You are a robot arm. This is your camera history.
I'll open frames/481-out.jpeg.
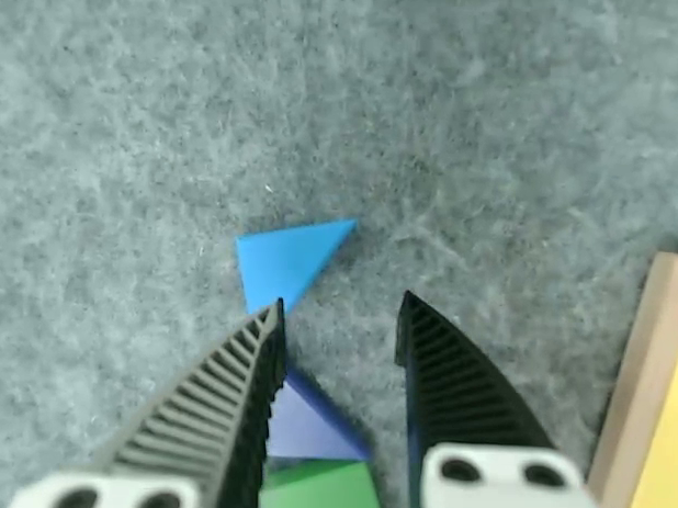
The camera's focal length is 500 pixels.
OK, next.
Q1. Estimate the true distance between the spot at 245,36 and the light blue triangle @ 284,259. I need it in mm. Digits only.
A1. 61

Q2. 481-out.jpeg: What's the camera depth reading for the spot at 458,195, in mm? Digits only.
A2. 145

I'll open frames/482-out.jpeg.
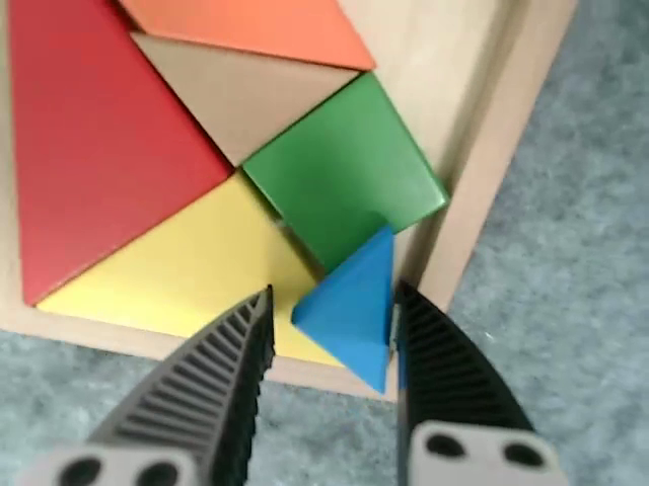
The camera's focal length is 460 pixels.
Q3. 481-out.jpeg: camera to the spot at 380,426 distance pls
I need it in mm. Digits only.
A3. 158

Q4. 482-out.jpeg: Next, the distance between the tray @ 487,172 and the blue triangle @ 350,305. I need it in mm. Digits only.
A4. 41

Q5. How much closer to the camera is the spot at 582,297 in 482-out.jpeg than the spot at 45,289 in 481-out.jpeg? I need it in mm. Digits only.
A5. 20

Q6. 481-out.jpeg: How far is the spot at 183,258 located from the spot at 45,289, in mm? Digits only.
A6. 41

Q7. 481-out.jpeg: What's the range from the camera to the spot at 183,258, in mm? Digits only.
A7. 142

